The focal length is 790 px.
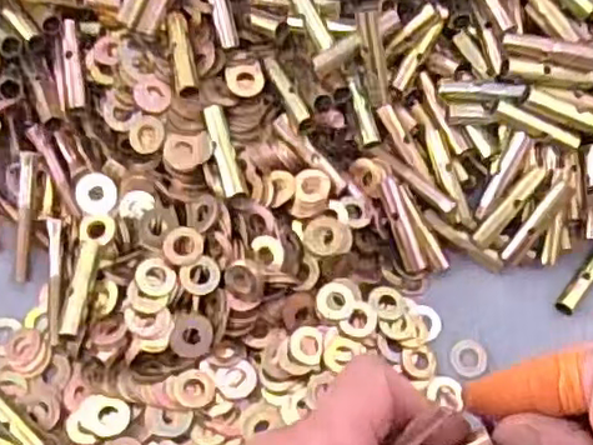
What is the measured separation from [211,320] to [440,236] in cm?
11.2

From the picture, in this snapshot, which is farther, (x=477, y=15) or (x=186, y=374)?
(x=477, y=15)

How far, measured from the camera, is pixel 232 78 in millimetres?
352

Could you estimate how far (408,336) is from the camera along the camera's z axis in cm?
33.9

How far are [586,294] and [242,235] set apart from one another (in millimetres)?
156

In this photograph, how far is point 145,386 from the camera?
0.316 meters

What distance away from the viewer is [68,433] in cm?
31.8

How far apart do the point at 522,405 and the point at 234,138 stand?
170mm

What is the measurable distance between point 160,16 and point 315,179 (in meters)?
0.101

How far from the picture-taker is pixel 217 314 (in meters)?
0.330

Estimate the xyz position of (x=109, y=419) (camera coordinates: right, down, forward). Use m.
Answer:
(-0.075, 0.079, 0.318)

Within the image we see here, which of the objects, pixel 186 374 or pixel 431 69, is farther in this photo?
pixel 431 69

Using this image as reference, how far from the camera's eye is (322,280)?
340mm

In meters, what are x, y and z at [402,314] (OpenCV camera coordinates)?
(0.046, 0.040, 0.343)

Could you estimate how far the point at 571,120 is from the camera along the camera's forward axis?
1.130ft

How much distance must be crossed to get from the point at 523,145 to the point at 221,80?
0.454 ft

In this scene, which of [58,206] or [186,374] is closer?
[186,374]

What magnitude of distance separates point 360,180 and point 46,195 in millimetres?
141

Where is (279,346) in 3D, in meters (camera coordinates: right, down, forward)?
(-0.007, 0.052, 0.332)

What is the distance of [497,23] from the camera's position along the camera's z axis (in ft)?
1.152

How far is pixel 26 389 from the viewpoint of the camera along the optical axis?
0.329 metres
